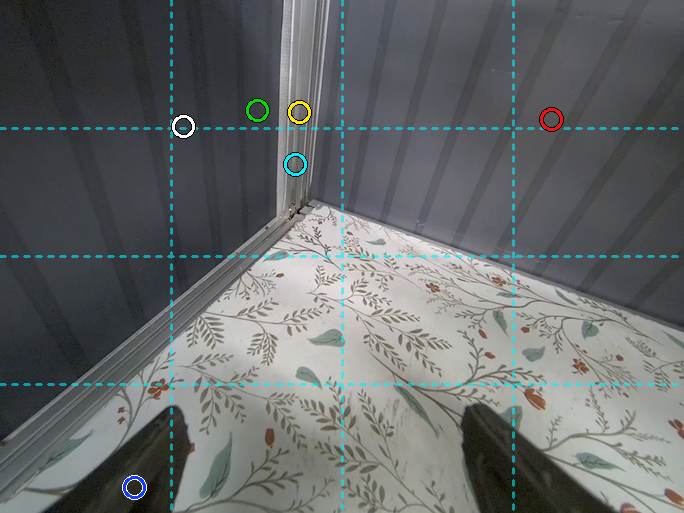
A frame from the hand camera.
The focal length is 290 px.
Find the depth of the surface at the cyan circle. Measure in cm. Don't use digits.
Forty-three centimetres.

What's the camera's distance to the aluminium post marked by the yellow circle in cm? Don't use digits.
Thirty-nine centimetres.

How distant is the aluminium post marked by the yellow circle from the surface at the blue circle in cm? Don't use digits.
Forty-one centimetres.

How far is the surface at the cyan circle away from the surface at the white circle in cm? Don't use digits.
Nineteen centimetres.

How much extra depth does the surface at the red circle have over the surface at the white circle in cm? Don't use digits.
Nine centimetres.

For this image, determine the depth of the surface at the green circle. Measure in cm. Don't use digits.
Thirty-four centimetres.

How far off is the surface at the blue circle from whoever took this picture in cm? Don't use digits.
Seven centimetres.

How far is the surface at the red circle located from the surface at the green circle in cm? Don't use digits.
Thirty-three centimetres.

